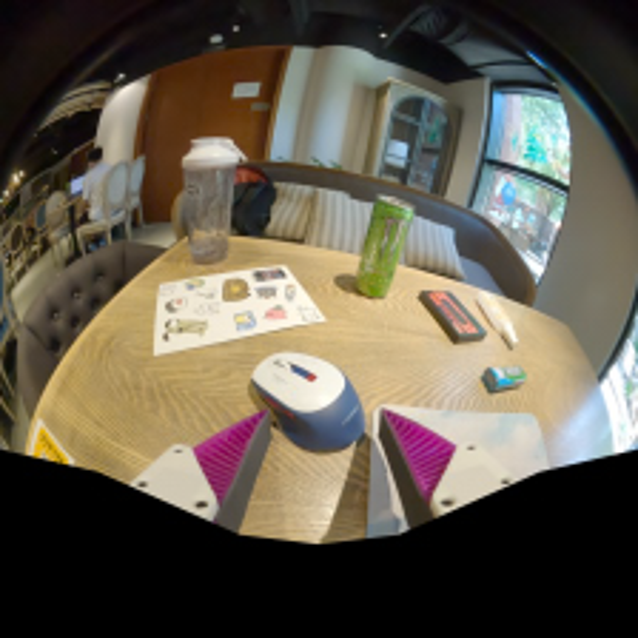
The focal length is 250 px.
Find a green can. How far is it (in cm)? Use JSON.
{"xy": [391, 220], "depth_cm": 30.8}
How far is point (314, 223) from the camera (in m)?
1.05
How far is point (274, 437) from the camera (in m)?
0.19
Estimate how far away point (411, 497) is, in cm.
7.6
